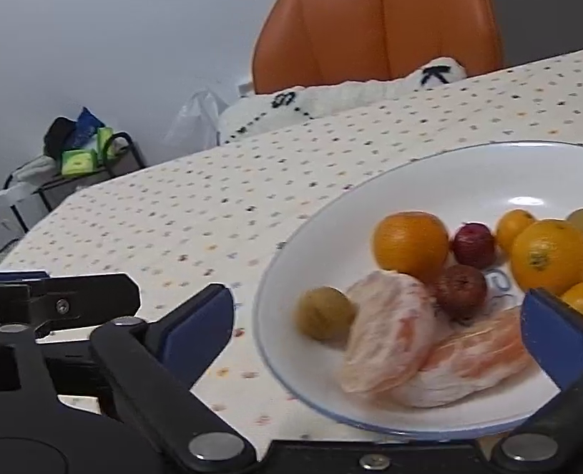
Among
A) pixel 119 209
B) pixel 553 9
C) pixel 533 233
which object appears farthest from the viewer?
pixel 553 9

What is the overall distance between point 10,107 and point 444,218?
2316mm

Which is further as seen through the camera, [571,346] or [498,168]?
[498,168]

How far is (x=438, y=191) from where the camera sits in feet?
1.027

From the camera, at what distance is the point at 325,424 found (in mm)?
235

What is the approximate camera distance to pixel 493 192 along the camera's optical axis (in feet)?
0.976

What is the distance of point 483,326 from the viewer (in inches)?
8.35

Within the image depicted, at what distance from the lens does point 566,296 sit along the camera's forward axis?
0.666ft

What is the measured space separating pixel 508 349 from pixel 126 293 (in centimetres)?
14.8

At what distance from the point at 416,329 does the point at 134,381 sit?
150 millimetres

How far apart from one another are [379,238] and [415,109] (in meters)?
0.279

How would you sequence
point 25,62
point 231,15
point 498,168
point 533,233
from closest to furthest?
point 533,233, point 498,168, point 231,15, point 25,62

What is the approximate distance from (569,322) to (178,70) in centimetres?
193.9

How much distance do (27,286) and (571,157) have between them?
0.270m

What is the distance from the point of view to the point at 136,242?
48.2 cm

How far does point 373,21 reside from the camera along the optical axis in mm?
840

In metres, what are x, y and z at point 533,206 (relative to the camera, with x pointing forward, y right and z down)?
(0.279, 0.136, -0.015)

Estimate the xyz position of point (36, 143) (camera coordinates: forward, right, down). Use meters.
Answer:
(2.177, -1.156, -0.375)

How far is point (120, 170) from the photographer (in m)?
1.972

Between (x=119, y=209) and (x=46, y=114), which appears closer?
(x=119, y=209)

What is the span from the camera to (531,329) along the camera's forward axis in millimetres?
121

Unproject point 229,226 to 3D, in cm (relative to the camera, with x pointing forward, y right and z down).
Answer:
(43.9, -5.1, -0.8)

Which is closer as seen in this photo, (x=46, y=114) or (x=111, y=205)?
(x=111, y=205)
